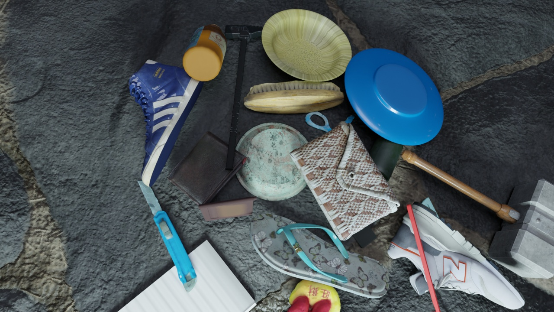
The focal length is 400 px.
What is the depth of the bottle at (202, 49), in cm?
75.2
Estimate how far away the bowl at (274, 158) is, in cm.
74.7
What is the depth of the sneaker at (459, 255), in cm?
70.4
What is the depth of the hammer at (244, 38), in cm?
74.5
